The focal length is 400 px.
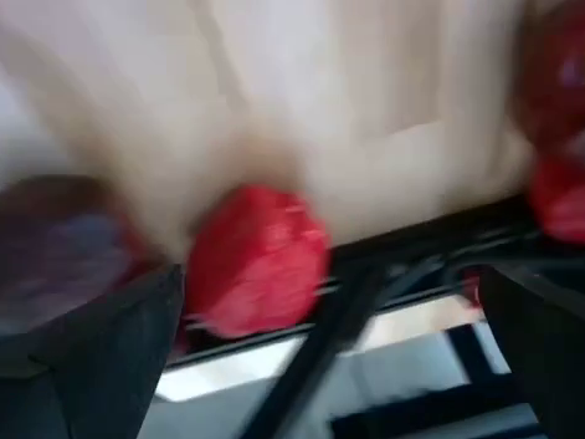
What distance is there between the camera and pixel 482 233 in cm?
26.0

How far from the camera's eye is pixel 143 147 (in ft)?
0.648

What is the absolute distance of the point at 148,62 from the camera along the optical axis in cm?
16.8

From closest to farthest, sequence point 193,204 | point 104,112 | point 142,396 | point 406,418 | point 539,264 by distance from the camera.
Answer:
point 142,396 → point 104,112 → point 193,204 → point 539,264 → point 406,418

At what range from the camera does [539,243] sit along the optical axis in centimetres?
26.5

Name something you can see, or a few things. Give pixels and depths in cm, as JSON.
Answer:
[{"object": "dark apple", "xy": [39, 249], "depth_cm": 17.9}, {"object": "red pepper", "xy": [257, 259], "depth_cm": 20.2}]

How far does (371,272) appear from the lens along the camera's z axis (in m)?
0.268

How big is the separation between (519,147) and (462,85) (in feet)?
0.216

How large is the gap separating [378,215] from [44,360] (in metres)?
0.221

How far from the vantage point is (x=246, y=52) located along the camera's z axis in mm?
171

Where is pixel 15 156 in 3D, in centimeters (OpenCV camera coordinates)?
(-12.9, -3.0, 19.1)

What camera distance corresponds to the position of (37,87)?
0.169 m

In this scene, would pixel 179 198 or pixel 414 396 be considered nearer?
pixel 179 198

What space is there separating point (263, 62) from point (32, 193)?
12.1 centimetres

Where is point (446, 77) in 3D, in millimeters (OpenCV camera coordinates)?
(75, -69, 193)

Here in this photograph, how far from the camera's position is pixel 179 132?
0.638 ft

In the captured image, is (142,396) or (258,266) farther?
(258,266)

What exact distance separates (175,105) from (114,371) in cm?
13.5
